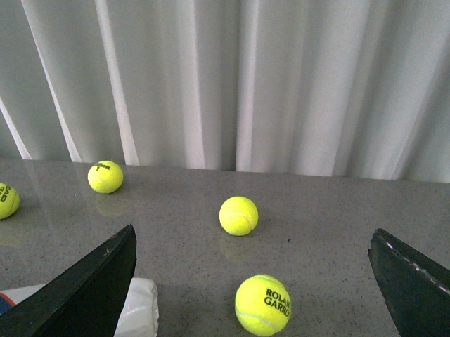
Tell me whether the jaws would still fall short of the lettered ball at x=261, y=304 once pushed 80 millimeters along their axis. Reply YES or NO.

YES

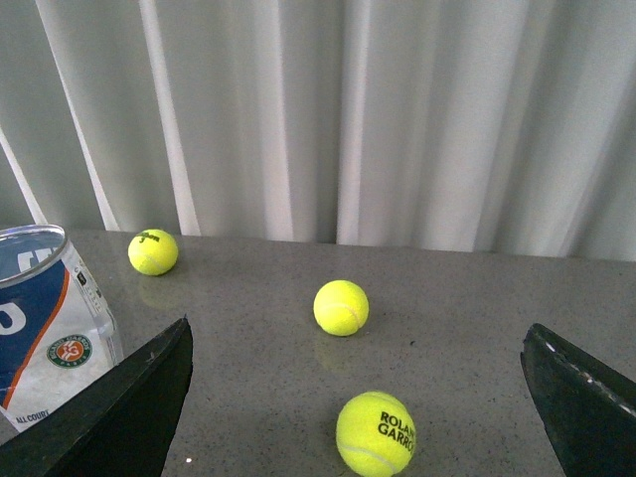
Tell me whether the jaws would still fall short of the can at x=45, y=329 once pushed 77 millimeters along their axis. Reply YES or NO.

YES

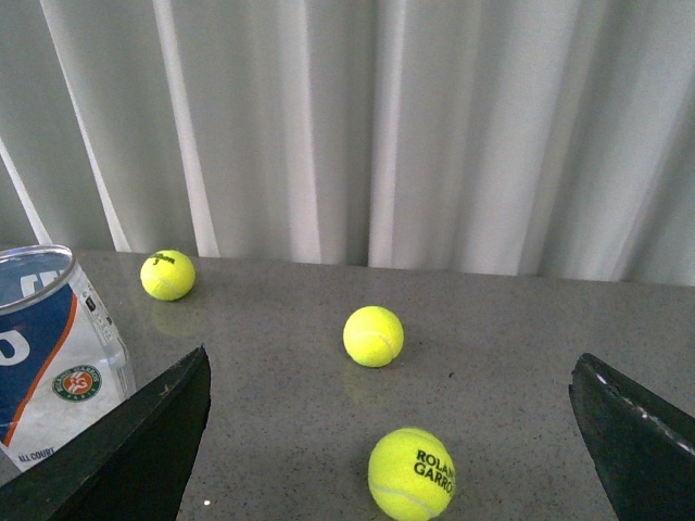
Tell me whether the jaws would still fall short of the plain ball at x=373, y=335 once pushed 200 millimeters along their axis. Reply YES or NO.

YES

